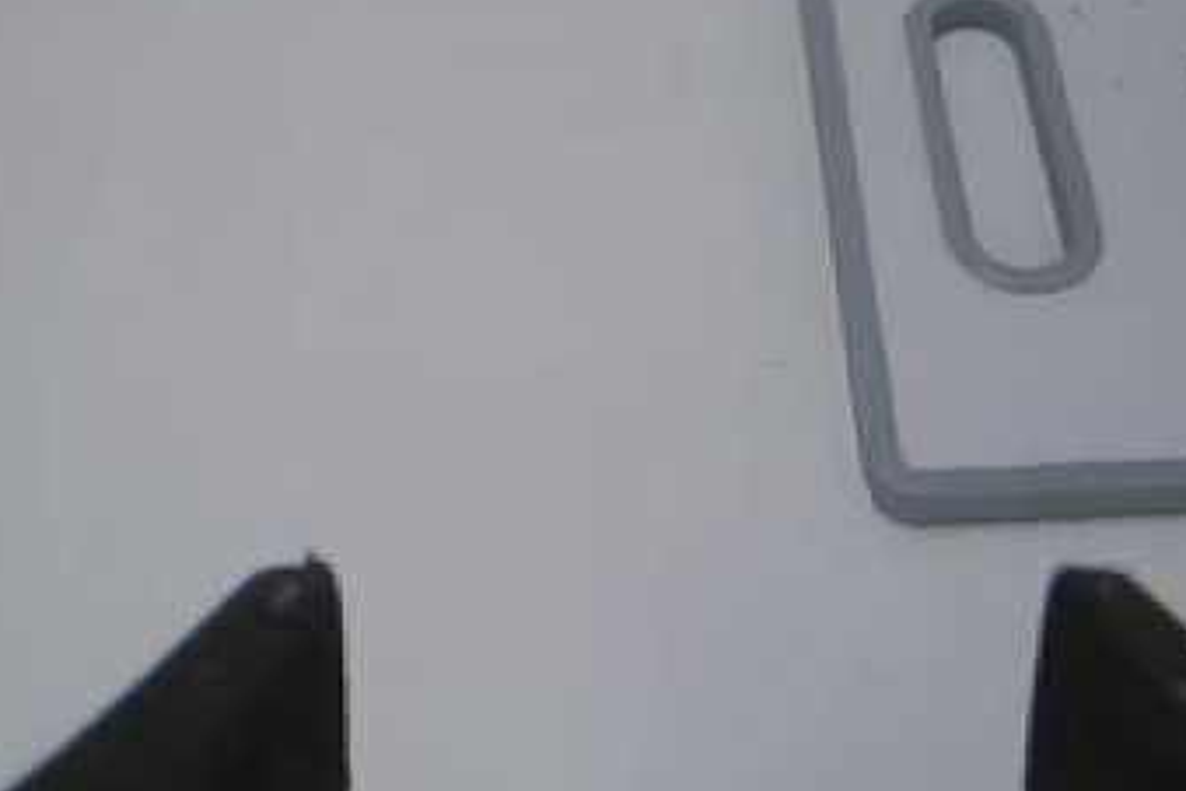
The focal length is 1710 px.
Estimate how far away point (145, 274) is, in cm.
43.8
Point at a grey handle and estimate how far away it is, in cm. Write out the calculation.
Pixel: (970, 5)
Edges: (930, 157), (1072, 119)
Apparent size = sqrt((1072 - 930)**2 + (157 - 119)**2) = 147 px
Physical size ~ 4.0 cm
Distance from the camera = focal length * physical size / apparent size = 1710 * 4.0 / 147 = 46.5 cm
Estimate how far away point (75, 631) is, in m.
0.376
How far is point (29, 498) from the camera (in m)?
0.397
